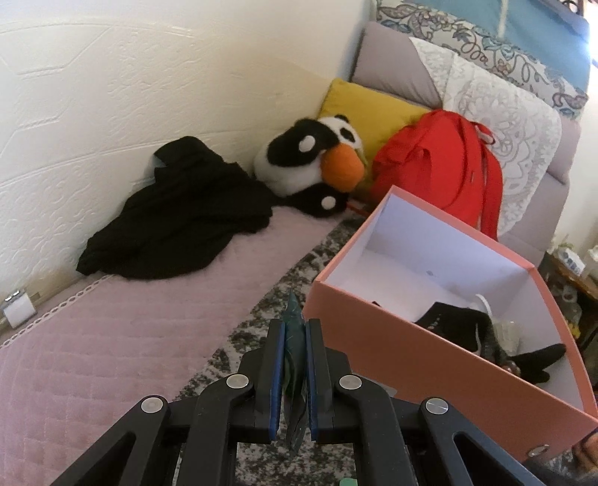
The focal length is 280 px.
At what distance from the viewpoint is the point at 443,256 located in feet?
1.384

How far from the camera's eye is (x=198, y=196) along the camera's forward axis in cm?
38.9

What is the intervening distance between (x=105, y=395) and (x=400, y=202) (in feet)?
1.503

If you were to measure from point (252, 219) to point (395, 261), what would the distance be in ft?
0.814

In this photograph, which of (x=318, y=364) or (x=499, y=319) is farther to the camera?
(x=499, y=319)

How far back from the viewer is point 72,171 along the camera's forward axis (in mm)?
247

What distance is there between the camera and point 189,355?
0.760 ft

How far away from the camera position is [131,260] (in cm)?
29.5

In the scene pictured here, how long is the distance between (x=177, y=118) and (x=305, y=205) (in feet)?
0.969

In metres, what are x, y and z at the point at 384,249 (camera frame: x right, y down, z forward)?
(0.146, -0.007, 0.464)

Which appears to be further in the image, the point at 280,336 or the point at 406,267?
the point at 406,267

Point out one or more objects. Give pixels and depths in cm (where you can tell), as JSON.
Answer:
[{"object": "pink bed cover", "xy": [123, 336], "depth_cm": 22.4}, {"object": "black garment", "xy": [179, 212], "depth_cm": 36.5}, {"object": "yellow cushion", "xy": [366, 108], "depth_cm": 66.1}, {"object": "panda plush", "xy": [310, 157], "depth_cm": 49.4}, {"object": "speckled grey worktop", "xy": [261, 321]}, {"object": "red backpack", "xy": [437, 157], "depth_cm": 50.9}]

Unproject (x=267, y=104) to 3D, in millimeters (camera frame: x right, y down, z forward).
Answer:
(-65, -311, 526)

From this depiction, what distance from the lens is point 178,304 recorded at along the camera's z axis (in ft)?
0.916

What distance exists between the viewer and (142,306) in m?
0.261

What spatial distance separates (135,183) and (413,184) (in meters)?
0.482

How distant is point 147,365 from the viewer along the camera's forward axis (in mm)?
209

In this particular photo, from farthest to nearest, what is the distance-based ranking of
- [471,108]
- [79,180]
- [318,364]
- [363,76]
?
[363,76], [471,108], [79,180], [318,364]
